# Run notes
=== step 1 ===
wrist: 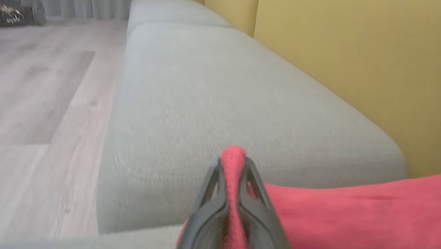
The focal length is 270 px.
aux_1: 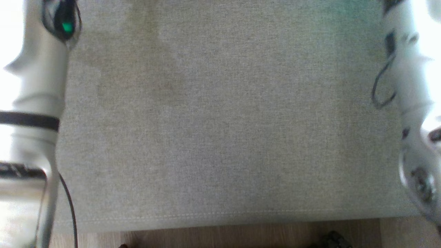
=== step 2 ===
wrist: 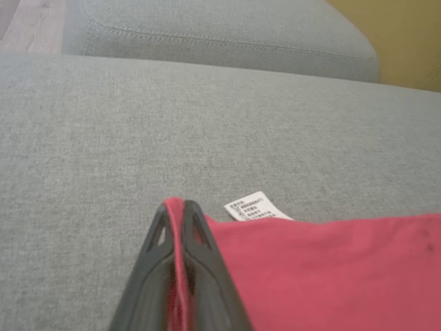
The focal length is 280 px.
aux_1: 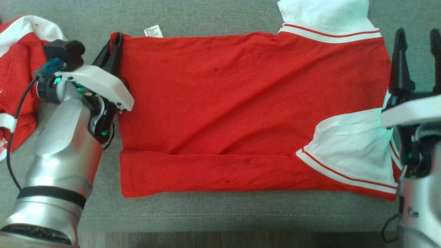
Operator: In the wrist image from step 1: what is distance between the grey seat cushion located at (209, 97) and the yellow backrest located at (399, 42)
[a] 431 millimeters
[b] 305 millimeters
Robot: a
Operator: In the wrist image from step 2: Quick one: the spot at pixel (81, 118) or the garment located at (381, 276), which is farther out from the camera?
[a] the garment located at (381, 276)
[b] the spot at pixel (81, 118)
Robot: b
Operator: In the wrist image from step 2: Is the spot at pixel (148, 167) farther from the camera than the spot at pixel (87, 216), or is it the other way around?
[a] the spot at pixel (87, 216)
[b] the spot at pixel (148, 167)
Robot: b
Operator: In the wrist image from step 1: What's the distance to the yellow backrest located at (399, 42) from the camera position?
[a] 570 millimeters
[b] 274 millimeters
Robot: a
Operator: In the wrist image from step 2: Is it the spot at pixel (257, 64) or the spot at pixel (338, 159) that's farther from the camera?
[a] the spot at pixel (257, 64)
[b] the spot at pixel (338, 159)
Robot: a
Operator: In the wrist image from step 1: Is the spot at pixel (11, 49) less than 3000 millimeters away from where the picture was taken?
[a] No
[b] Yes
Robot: b
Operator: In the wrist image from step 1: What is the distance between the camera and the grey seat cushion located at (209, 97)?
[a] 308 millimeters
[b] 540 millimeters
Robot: b
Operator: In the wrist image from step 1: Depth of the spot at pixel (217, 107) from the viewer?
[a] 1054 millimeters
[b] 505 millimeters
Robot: b
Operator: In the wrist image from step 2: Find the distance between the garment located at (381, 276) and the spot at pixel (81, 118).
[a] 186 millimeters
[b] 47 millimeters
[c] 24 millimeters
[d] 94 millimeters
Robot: a
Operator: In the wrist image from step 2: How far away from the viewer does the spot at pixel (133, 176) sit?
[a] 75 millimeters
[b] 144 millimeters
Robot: b
